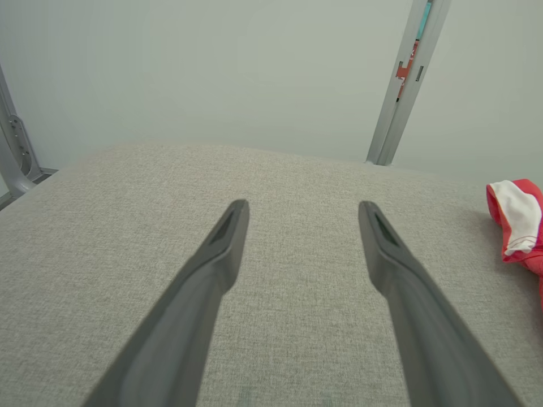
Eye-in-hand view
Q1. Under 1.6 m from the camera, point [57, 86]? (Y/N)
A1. Y.

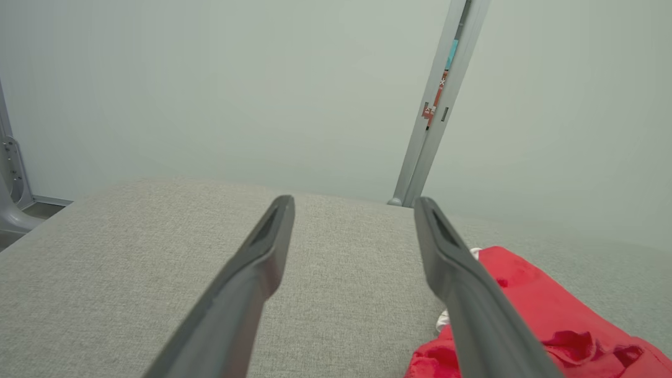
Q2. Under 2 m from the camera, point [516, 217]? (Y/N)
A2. Y.

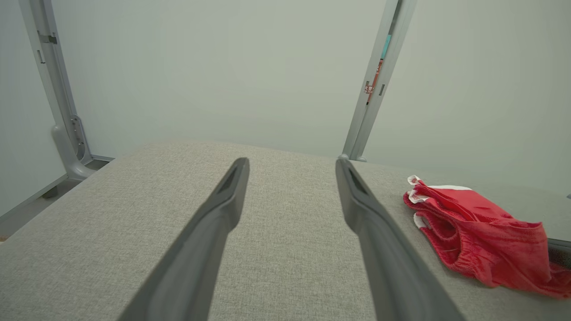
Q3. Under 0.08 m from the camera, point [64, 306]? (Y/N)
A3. N.

